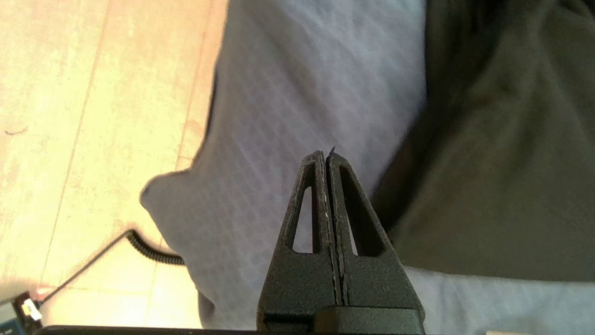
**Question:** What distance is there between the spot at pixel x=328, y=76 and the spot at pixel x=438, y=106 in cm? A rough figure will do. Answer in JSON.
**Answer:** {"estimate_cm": 6}

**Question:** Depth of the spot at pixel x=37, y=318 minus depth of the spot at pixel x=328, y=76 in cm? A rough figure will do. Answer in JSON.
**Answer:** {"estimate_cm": 43}

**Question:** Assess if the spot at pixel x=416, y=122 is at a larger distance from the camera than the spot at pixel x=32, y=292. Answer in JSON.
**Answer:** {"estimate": false}

